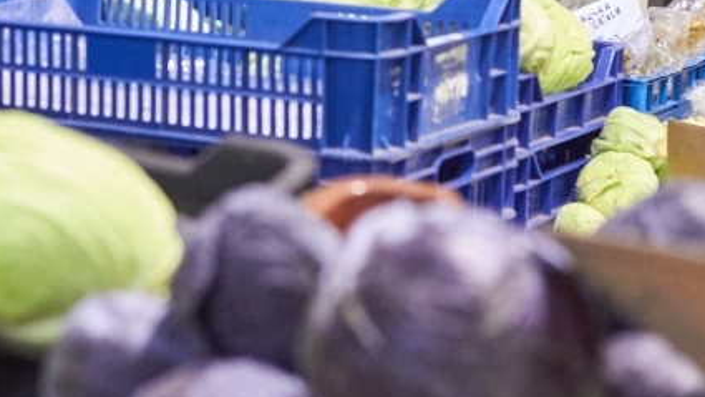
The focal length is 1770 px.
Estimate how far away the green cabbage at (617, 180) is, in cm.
259.2
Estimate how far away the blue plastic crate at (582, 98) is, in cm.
257.8
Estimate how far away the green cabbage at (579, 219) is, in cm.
254.1
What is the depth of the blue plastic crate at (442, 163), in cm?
208.6
